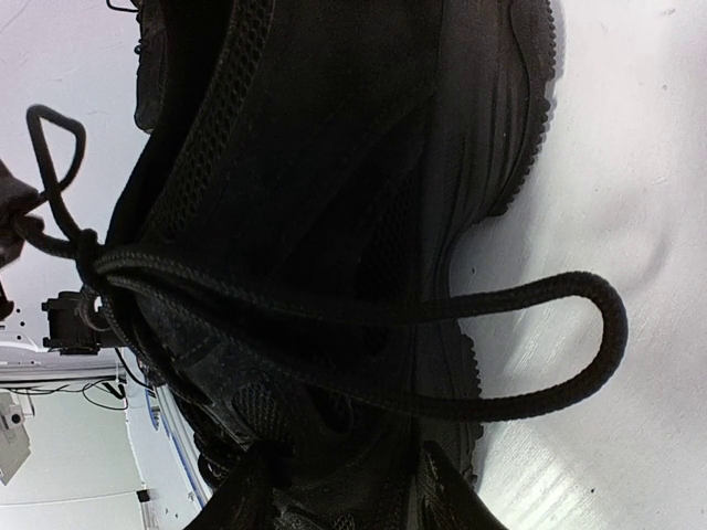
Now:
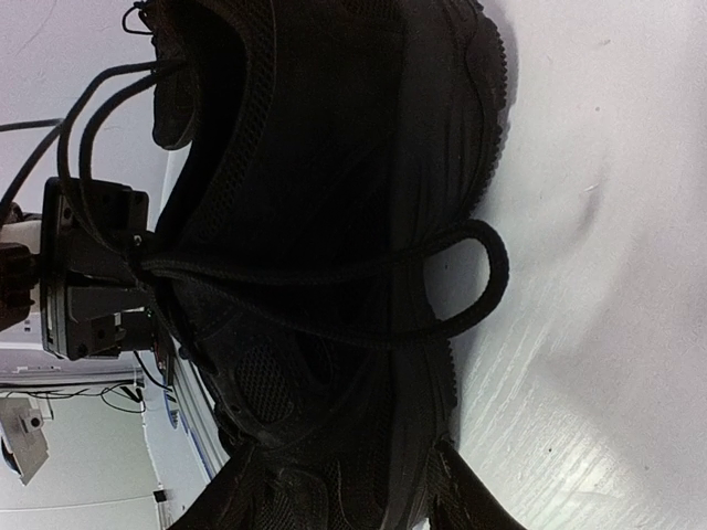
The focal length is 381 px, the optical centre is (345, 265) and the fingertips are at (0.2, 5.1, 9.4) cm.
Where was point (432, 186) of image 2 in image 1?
[471, 169]
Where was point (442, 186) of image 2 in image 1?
[483, 170]
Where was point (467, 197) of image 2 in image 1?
[507, 184]
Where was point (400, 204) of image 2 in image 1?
[433, 191]
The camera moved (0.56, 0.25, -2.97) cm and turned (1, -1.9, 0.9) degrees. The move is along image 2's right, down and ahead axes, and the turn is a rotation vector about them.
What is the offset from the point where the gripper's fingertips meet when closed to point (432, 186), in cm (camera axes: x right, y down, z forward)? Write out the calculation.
Same point in image 1: (471, 169)
Lens distortion: small
Without the rotation = (471, 169) rotated by (-1, 1.9, -0.9) degrees = (483, 173)
Shift in x = 483 − 432 = 51 px
Pixels from centre = 483 − 345 = 138 px
Depth = (focal length × move right − pixels from centre × move ahead) ÷ shift = (381 × 0.56 − 138 × (-2.97)) ÷ 51 = (213.36 − (-409.86)) ÷ 51 = 623.22 ÷ 51 = 12.2 cm
Right of the camera = (x − centre x) × depth ÷ focal length = (432 − 345) × 12.2 ÷ 381 = 2.8 cm
Down from the camera = (y − centre y) × depth ÷ focal length = (186 − 265) × 12.2 ÷ 381 = -2.5 cm
Offset = (right, down, depth) − fingertips = (2.8, -2.5, 12.2) − (0.2, 5.1, 9.4) = (2.6, -7.6, 2.8) cm
Would the fingertips close on that exact spot? no
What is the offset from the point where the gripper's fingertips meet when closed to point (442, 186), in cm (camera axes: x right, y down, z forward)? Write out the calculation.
Same point in image 1: (483, 170)
Lens distortion: small
Without the rotation = (483, 170) rotated by (-1, 1.9, -0.9) degrees = (495, 174)
Shift in x = 495 − 442 = 53 px
Pixels from centre = 495 − 345 = 150 px
Depth = (focal length × move right − pixels from centre × move ahead) ÷ shift = (381 × 0.56 − 150 × (-2.97)) ÷ 53 = (213.36 − (-445.5)) ÷ 53 = 658.86 ÷ 53 = 12.4 cm
Right of the camera ≈ 3.3 cm
Down from the camera ≈ -2.7 cm
Offset = (right, down, depth) − fingertips = (3.3, -2.7, 12.4) − (0.2, 5.1, 9.4) = (3.1, -7.8, 3.0) cm
Would the fingertips close on that exact spot? no
